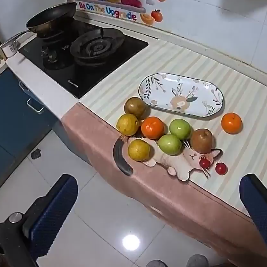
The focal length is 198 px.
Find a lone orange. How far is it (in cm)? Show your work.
Location: (231, 123)
Opposite edges: (231, 112), (231, 134)
Apparent size = 134 - 112 = 22 px
Real size ≈ 6.4 cm
Distance = focal length * real size / apparent size = 198 * 6.4 / 22 = 57.6 cm
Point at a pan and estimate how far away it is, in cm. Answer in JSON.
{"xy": [54, 20], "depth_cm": 80.6}
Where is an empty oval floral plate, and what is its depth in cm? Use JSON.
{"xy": [181, 95], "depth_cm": 65.6}
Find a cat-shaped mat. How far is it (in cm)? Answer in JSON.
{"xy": [186, 161], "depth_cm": 52.7}
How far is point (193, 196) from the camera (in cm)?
46.9
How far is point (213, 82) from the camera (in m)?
0.699
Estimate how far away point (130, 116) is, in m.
0.552
